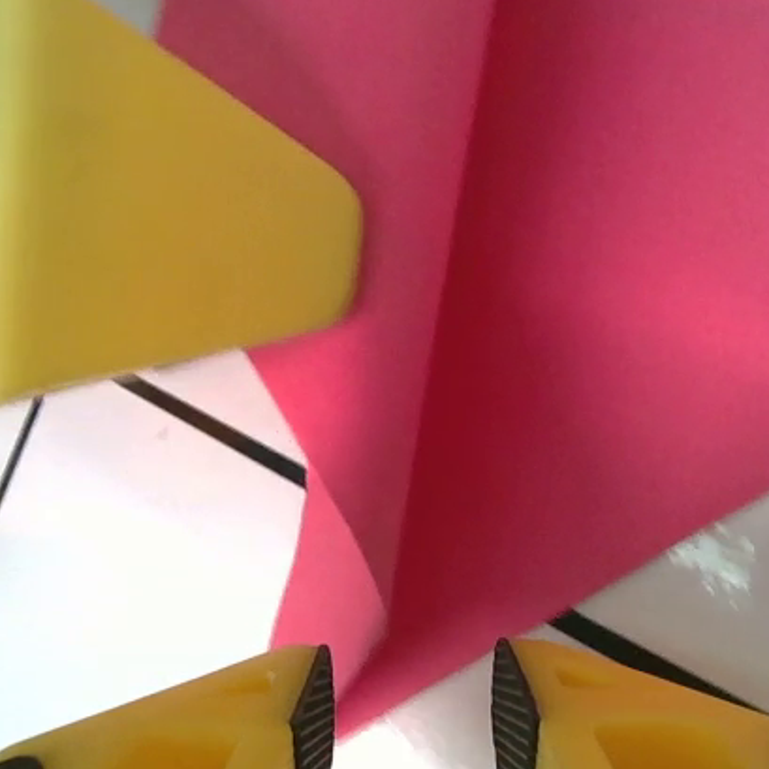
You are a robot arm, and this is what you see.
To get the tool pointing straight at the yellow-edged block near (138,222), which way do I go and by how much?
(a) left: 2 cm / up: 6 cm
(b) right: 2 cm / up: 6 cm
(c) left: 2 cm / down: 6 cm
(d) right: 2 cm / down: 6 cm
a

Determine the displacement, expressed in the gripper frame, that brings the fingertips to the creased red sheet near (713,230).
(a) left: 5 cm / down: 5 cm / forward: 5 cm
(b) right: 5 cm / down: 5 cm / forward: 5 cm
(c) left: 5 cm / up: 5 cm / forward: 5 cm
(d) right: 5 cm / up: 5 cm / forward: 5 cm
d

